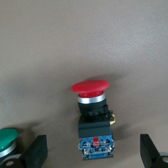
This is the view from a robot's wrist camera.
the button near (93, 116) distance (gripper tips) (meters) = 0.022
